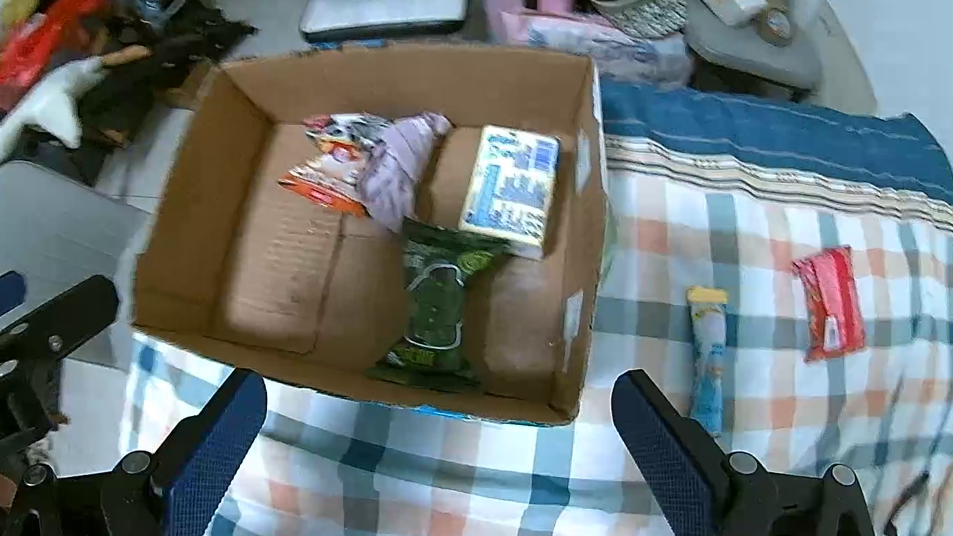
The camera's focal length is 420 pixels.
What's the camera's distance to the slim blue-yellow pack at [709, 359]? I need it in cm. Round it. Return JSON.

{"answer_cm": 28}

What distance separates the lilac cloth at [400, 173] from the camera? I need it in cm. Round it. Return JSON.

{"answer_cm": 34}

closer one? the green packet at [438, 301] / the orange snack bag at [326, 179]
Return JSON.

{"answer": "green packet"}

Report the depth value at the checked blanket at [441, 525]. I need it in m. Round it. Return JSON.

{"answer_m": 0.29}

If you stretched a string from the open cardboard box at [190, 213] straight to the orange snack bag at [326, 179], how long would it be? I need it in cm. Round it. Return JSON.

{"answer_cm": 13}

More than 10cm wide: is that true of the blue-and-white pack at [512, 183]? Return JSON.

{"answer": false}

